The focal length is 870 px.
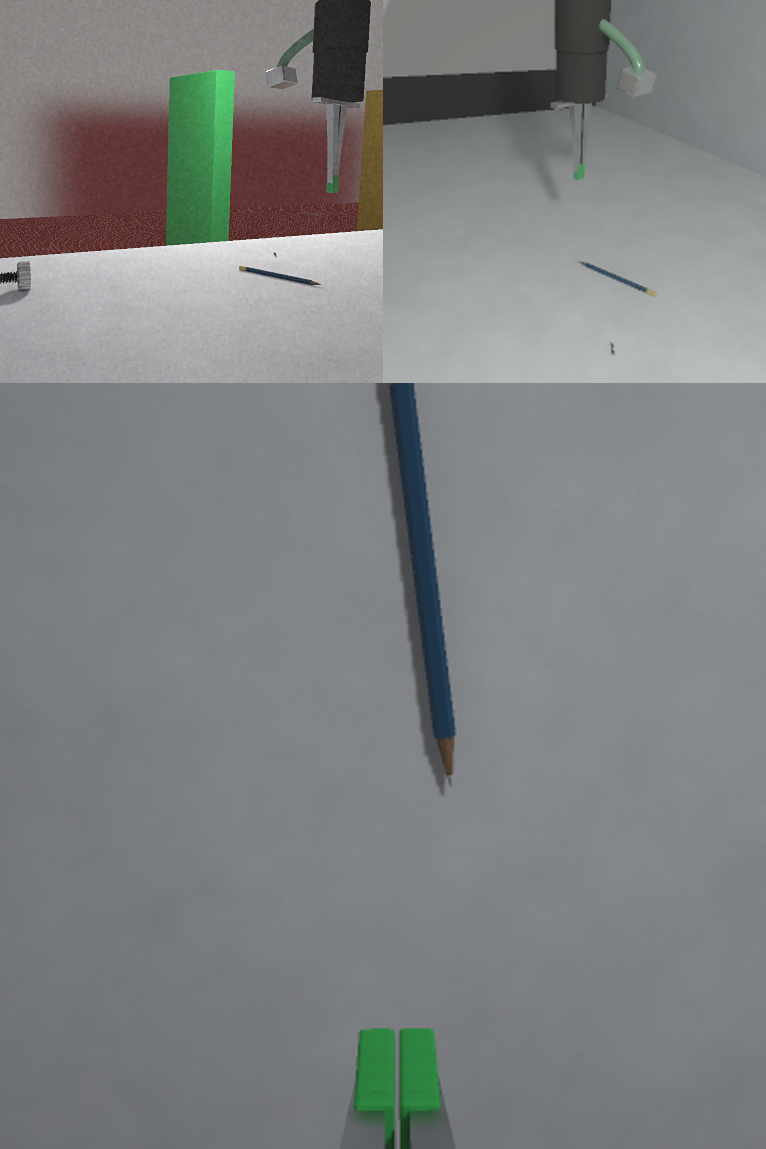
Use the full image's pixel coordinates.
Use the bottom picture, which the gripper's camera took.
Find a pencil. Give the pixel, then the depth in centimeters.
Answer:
[420,543], 26.1 centimeters

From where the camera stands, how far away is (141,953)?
0.306 meters

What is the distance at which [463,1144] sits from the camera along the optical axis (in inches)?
12.57

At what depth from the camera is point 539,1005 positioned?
0.998 ft

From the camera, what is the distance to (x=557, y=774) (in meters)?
0.283

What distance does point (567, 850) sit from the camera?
290mm

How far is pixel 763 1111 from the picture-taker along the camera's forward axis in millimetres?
311

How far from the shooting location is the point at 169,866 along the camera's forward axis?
11.71 inches
